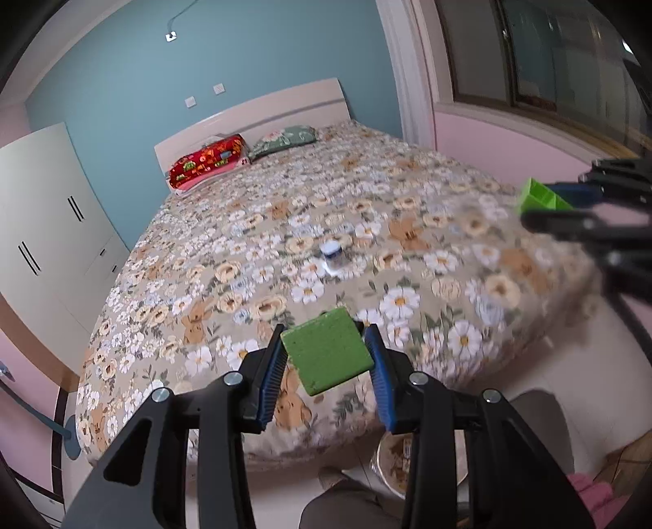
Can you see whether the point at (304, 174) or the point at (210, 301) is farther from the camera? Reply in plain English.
For the point at (304, 174) versus the point at (210, 301), the deeper object is the point at (304, 174).
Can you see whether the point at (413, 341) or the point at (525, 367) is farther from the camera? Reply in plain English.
For the point at (413, 341) versus the point at (525, 367), the deeper object is the point at (525, 367).
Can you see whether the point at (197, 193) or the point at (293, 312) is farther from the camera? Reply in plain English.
For the point at (197, 193) versus the point at (293, 312), the deeper object is the point at (197, 193).
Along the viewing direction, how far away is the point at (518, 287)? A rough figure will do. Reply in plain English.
In camera coordinates, the point at (518, 287) has a depth of 43 cm.
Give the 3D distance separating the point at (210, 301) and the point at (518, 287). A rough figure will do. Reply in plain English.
Going straight from the point at (210, 301) to the point at (518, 287) covers 77 cm.
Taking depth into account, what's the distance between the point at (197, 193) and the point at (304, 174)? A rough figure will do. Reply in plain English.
Going straight from the point at (197, 193) to the point at (304, 174) covers 89 cm.
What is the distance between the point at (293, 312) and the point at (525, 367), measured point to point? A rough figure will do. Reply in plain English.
Straight-line distance, the point at (293, 312) to the point at (525, 367): 94 cm.
